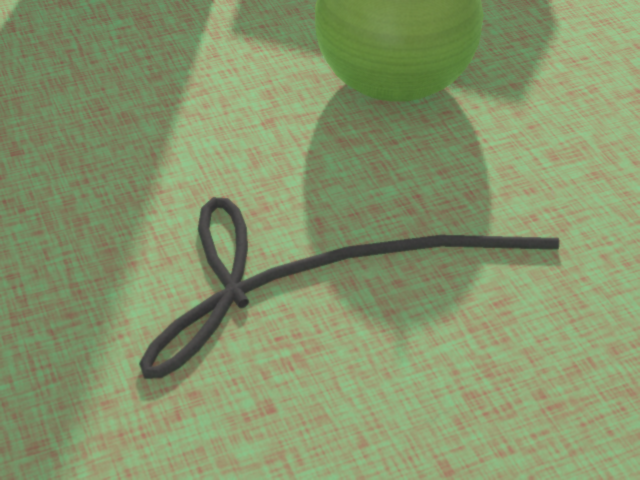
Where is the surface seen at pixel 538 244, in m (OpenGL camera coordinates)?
(0.084, -0.002, -0.464)

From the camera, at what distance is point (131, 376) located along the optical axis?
41.6cm

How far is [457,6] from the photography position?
1.623ft

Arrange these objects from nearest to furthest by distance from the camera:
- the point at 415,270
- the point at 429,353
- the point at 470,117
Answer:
the point at 429,353 → the point at 415,270 → the point at 470,117

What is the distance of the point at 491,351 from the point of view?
428 mm

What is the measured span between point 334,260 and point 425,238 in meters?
0.036

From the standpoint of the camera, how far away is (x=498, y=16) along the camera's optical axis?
1.926 feet

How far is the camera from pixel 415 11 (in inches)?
19.19

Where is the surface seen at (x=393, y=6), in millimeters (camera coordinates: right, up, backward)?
(30, 94, -488)

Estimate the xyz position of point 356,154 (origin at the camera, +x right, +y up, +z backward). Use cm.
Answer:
(1.5, 3.6, -50.7)

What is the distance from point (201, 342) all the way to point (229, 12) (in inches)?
8.56

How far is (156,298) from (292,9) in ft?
0.662

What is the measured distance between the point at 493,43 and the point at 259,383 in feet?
0.765

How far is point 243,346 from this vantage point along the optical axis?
0.427 meters

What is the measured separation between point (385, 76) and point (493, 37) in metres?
0.095

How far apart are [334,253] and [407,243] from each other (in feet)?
0.094

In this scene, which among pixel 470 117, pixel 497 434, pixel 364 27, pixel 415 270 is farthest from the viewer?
pixel 470 117

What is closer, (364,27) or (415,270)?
(415,270)

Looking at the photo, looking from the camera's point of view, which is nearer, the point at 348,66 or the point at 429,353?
the point at 429,353

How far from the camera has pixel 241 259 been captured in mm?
453

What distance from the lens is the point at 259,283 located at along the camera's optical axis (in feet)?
1.464

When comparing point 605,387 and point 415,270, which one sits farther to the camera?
point 415,270

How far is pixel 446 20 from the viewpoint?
0.492m
